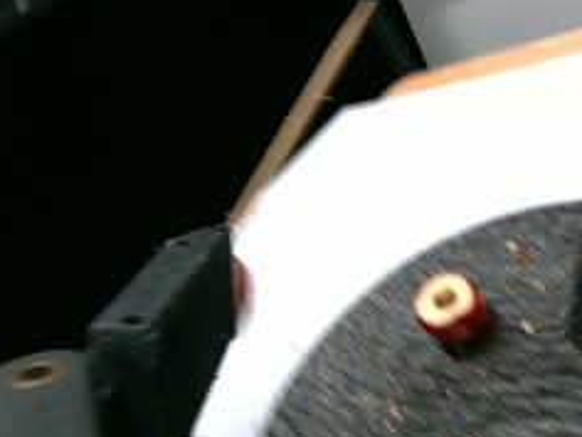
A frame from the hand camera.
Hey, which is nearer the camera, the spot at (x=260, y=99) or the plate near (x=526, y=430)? The plate near (x=526, y=430) sits closer.
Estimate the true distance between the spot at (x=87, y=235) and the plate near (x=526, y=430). My estimate is 1.213 meters.
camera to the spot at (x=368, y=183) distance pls Depth: 0.445 meters.
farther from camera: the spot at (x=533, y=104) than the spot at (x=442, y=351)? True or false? True.
